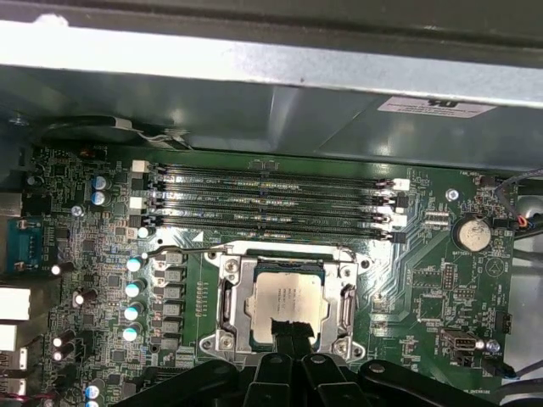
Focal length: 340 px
Camera-to-pixel (407, 257) range? Round it. Say it as you would aloud.
Twenty-one centimetres.
Camera-to-cpu at (283, 296) range? Round it. Say it as you would aloud.
Twenty centimetres.
Camera-to-coin battery at (472, 235) range? Round it. Say it as you would aloud.
Twenty-one centimetres.
Camera-to-pixel (415, 148) range? Round it. Say it as you would aloud.
Sixteen centimetres.
Camera-to-pixel (106, 58) range? Round it. Say it as you would aloud.
Five centimetres.
